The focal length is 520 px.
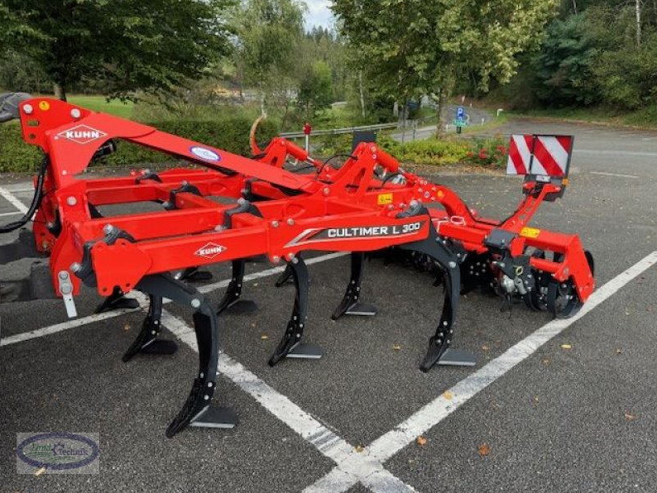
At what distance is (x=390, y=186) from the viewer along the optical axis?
17.1 ft

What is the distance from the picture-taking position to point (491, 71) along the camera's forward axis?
46.8 ft

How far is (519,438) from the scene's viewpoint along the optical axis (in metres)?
3.08

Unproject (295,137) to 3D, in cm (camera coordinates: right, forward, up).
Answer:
(-115, 1845, 383)

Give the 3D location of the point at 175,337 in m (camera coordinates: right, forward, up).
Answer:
(-1.25, 4.28, -0.75)

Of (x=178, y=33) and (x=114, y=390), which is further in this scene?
(x=178, y=33)

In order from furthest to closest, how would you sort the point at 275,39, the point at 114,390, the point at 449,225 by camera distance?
the point at 275,39
the point at 449,225
the point at 114,390

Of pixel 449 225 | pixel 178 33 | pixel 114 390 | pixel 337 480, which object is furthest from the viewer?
pixel 178 33

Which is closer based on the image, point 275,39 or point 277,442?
point 277,442

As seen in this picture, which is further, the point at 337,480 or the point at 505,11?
the point at 505,11

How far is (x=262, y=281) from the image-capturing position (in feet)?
18.5

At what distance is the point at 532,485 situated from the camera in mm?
2715

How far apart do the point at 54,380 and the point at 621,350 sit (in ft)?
14.0

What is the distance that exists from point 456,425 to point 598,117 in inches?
1545

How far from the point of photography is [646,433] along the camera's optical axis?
124 inches

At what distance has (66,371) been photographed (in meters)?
3.73

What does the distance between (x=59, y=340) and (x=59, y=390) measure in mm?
814

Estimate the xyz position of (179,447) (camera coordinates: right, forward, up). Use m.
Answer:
(-0.84, 2.96, -1.13)

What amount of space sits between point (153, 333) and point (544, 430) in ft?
9.36

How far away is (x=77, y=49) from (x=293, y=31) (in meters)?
18.7

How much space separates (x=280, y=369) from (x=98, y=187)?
229 cm

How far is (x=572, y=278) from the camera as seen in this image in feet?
15.2

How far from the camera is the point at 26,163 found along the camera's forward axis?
12002 mm
